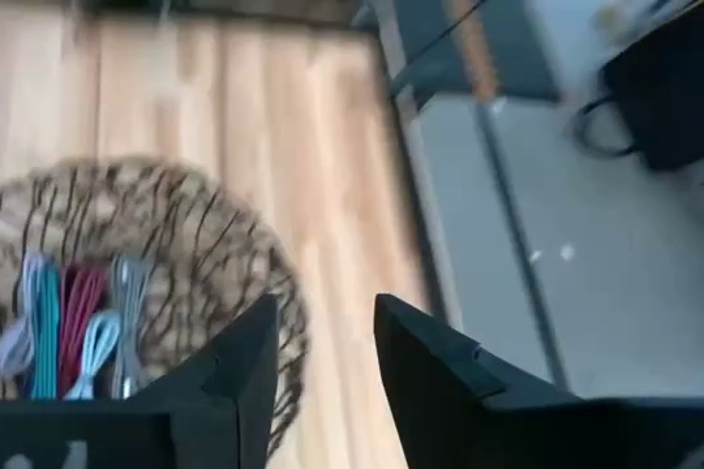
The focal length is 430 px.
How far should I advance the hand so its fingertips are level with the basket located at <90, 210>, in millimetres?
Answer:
308 mm
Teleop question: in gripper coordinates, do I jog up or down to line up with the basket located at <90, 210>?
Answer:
down
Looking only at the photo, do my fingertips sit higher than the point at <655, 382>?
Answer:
yes
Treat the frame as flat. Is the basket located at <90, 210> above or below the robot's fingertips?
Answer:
above
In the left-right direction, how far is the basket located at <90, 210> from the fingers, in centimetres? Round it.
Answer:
left by 21 cm
